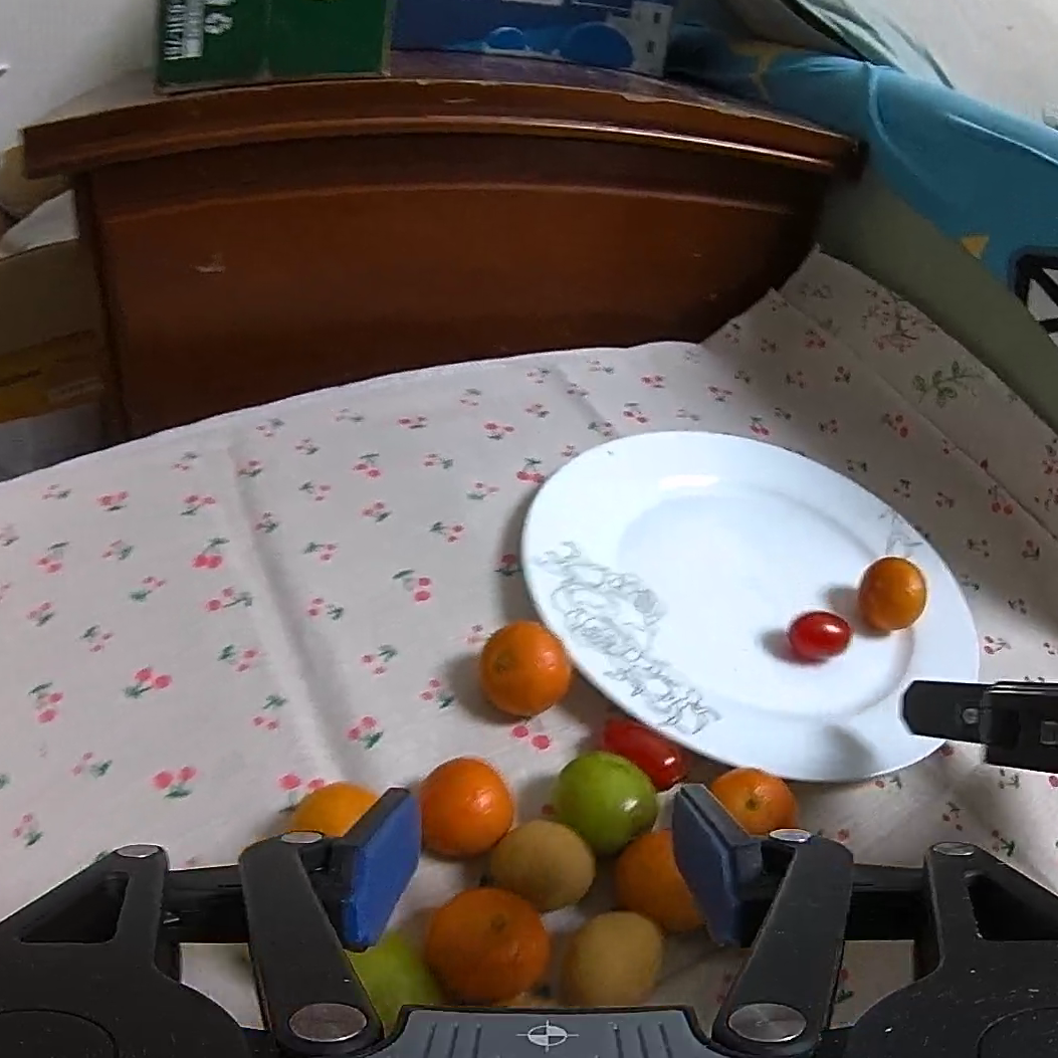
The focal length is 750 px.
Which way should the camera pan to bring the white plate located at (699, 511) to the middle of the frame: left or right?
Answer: Right.
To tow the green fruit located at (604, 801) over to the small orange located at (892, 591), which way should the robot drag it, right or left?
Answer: Right.
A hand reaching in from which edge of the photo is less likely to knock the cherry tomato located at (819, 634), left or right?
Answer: Left.
